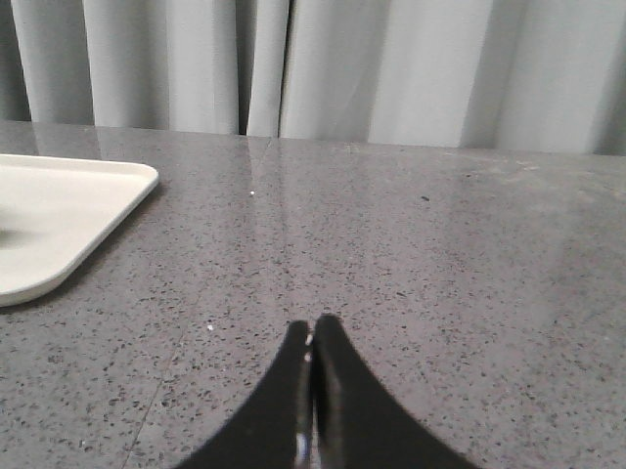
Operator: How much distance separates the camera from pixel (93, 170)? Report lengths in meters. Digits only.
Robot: 0.46
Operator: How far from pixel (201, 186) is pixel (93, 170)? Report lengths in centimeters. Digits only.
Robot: 10
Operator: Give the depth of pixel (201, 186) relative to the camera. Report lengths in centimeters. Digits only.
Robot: 46
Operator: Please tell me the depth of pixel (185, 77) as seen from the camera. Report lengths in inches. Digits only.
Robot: 24
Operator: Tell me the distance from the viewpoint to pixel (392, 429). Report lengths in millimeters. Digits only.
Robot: 69
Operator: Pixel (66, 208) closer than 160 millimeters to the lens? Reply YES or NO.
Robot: NO
